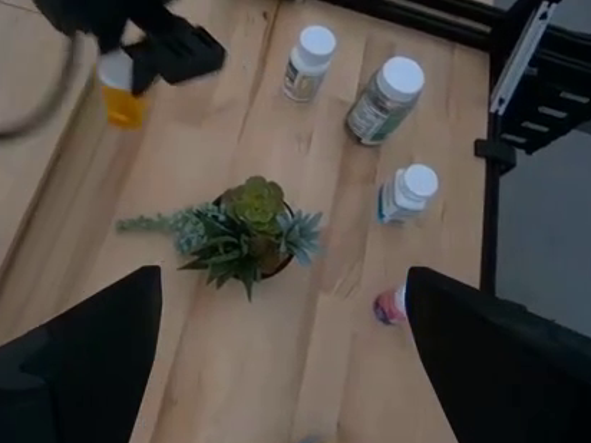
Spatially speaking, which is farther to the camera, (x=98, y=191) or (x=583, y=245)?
(x=583, y=245)

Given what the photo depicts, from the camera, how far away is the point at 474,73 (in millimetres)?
725

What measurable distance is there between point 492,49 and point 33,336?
809mm

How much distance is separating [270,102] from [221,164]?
0.12 metres

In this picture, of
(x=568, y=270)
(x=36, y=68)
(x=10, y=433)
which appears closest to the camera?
(x=10, y=433)

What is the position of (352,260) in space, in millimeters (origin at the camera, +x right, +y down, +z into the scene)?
(66, 46, 571)

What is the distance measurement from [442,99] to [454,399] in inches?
26.03

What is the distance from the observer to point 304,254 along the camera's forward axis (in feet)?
1.56

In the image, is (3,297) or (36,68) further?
(36,68)

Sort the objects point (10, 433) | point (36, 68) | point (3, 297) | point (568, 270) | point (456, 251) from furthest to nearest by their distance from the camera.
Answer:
point (568, 270)
point (456, 251)
point (36, 68)
point (3, 297)
point (10, 433)

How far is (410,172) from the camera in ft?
1.75

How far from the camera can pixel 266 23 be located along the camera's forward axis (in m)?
0.66

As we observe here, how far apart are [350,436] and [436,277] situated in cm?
45.7

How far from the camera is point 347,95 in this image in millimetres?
654

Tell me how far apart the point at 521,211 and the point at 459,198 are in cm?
116.8

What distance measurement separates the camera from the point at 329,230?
57.7cm

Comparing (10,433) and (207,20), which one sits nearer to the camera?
(10,433)

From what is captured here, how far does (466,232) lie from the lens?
624mm

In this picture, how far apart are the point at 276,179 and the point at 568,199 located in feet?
4.99

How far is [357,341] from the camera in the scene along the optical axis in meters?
0.54

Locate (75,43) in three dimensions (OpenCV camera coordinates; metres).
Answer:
(-0.264, -0.214, 0.527)

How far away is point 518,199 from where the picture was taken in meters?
1.68

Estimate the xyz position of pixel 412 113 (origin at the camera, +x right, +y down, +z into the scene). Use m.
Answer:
(0.162, -0.152, 0.670)
